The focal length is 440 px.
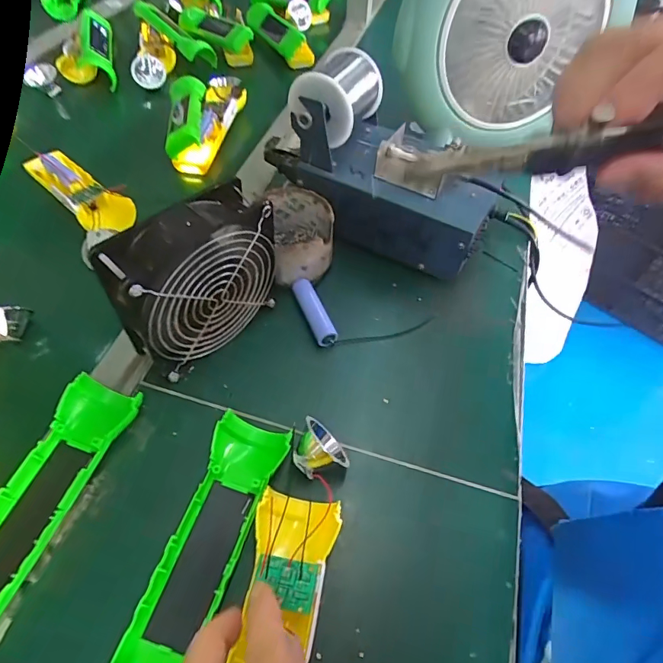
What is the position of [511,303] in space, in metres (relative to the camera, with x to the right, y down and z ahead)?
(0.173, -0.027, 0.426)

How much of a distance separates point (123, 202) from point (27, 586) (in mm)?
337

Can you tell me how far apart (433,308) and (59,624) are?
350 millimetres

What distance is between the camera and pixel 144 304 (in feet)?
0.91

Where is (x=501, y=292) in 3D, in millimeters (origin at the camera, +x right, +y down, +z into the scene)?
(165, -38, 433)

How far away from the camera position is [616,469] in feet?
3.70

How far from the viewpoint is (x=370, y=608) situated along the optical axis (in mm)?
272

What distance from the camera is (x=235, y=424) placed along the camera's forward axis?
0.32 m

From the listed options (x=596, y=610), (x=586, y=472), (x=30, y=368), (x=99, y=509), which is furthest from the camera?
(x=586, y=472)

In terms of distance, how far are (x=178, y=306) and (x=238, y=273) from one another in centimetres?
5.2

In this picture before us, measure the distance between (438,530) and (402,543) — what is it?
0.03m

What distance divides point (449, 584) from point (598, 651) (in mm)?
92

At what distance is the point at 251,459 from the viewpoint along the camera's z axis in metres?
0.32

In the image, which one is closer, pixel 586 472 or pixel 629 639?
pixel 629 639

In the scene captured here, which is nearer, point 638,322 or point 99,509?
point 99,509

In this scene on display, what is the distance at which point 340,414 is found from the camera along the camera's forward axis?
0.34m

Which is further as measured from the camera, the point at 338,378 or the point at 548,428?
the point at 548,428

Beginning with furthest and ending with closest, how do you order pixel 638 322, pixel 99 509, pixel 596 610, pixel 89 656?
pixel 638 322 → pixel 99 509 → pixel 89 656 → pixel 596 610

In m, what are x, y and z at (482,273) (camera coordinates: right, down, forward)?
(0.150, -0.057, 0.442)

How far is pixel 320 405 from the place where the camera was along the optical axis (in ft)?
1.14

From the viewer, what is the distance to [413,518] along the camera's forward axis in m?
0.31

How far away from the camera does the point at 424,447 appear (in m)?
0.34

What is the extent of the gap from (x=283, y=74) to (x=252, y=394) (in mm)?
573
